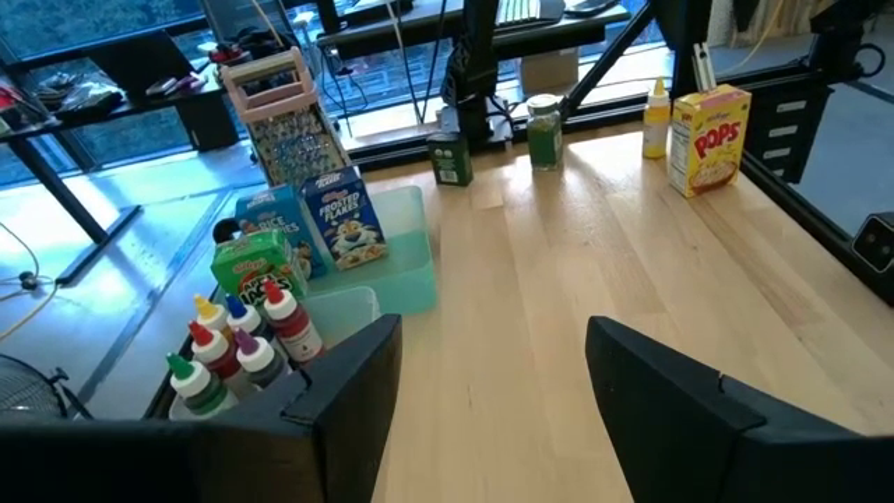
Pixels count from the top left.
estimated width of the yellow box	8.3cm
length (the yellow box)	12.9cm
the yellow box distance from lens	52.5cm
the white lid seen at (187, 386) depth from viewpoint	37.8cm
